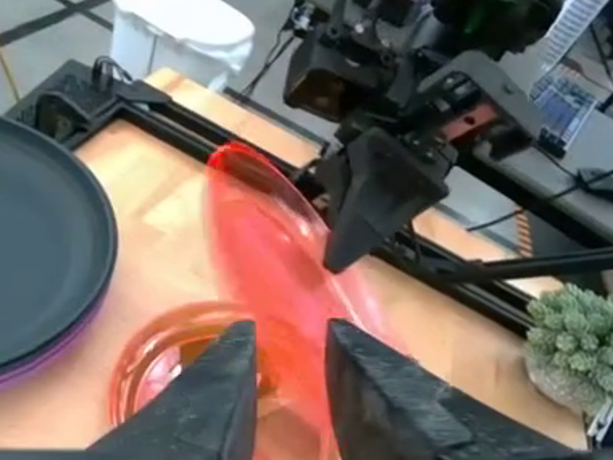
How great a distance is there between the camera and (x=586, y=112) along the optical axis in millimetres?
1256

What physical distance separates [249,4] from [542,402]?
3.114m

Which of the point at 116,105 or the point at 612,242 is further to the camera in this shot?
the point at 612,242

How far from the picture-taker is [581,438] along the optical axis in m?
0.653

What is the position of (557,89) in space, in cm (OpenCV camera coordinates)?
(57.6, -32.4, 129.6)

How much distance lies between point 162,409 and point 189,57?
1585 millimetres

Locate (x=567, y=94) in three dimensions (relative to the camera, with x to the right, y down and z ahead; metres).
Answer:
(0.597, -0.312, 1.294)

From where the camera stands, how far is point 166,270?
560mm

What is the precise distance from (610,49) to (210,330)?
433.3cm

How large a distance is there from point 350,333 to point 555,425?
66.0cm

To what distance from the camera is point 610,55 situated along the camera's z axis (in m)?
3.871

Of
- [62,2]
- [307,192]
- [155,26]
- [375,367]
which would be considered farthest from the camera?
[62,2]

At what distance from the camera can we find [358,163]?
0.310m

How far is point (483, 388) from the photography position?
642 millimetres

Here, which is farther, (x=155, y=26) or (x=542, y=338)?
(x=155, y=26)

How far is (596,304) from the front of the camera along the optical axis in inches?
24.94

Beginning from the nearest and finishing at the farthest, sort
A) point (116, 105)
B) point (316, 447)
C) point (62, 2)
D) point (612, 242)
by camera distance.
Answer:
point (316, 447) < point (116, 105) < point (612, 242) < point (62, 2)

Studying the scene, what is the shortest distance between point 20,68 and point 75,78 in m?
1.077

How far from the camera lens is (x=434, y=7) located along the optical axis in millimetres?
334

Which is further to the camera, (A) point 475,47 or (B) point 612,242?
(B) point 612,242

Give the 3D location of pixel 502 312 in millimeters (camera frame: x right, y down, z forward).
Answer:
(265, 114, 741)

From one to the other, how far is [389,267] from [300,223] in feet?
1.171

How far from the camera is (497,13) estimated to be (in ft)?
1.050
